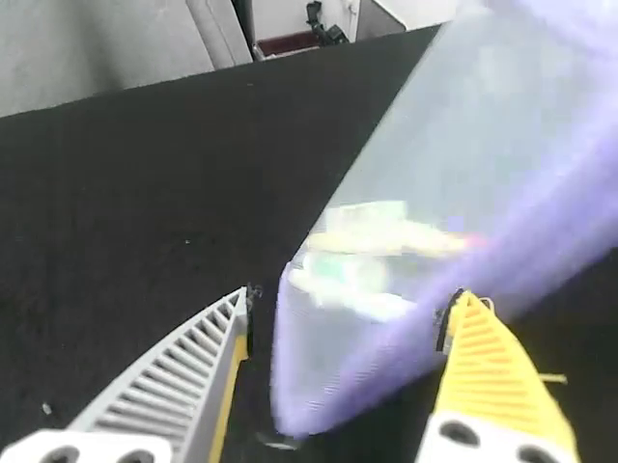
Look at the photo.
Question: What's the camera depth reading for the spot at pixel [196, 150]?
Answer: 40.8 cm.

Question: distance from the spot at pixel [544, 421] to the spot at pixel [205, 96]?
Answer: 44.3 cm.

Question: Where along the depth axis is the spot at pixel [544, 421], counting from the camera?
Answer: 7.8 cm.

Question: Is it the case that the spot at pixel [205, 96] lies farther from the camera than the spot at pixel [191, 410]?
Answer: Yes.

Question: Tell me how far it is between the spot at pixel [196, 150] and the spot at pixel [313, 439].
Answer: 26.9 cm.

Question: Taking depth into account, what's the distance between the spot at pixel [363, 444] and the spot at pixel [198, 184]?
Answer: 24.0 cm.

